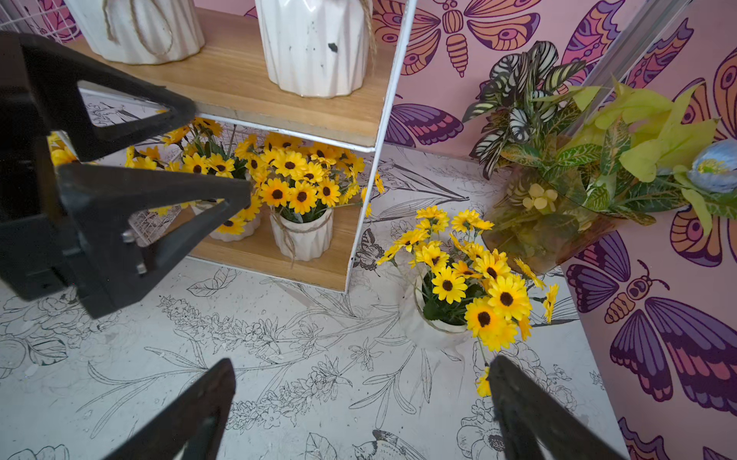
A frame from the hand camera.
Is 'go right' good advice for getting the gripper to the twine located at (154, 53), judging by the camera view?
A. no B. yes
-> A.
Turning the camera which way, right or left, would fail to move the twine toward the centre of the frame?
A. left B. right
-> B.
